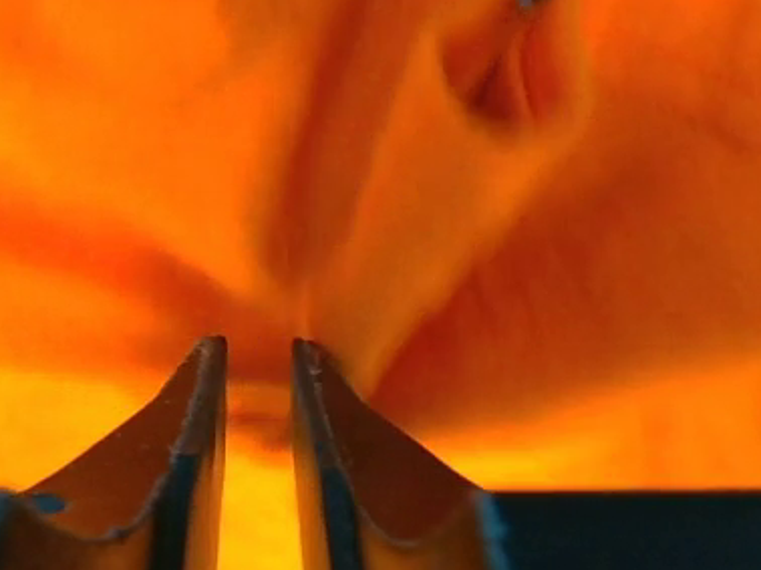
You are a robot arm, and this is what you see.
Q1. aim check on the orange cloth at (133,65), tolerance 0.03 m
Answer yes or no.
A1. no

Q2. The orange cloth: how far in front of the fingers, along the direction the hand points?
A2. Still 0.034 m.

